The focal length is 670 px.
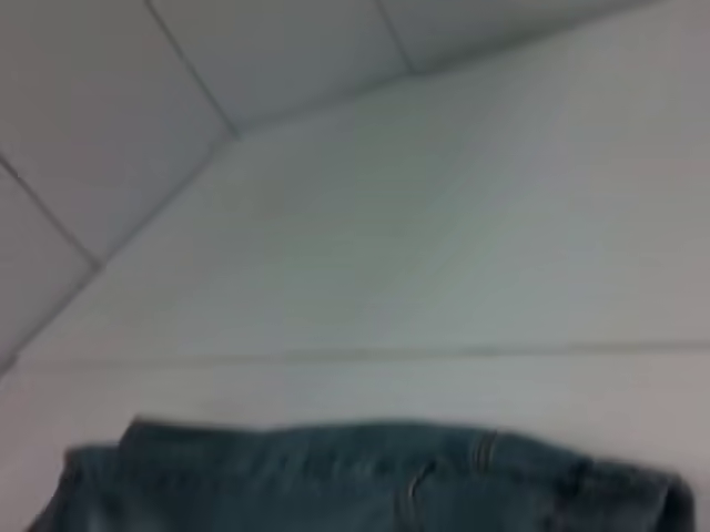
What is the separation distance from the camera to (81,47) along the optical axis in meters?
1.00

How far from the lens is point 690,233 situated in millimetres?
447

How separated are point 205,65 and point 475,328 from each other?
0.80 m

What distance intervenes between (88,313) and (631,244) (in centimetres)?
72.7

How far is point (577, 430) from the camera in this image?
0.37 metres

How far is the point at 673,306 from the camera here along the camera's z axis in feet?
1.33

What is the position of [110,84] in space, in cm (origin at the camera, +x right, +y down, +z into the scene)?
(-38.4, -27.9, 103.4)

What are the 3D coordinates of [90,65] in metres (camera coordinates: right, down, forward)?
(-0.405, -0.301, 1.011)

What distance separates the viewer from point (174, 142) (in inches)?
43.96

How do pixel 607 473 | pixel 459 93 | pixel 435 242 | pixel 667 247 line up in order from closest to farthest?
pixel 607 473 → pixel 667 247 → pixel 435 242 → pixel 459 93

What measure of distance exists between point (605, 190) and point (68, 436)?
55.5 centimetres

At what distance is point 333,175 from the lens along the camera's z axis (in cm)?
86.2

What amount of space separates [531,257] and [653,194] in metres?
0.10

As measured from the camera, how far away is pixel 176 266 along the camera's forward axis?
0.89m

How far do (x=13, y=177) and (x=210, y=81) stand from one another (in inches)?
13.78

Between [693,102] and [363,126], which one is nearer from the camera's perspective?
[693,102]

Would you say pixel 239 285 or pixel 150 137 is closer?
pixel 239 285

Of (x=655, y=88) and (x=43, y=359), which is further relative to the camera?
(x=43, y=359)

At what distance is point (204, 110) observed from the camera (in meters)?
1.16

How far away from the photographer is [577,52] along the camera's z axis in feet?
2.52

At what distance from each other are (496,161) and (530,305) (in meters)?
0.23

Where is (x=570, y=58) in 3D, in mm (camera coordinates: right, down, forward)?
(235, -237, 766)

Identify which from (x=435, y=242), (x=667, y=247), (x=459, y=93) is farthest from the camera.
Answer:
(x=459, y=93)
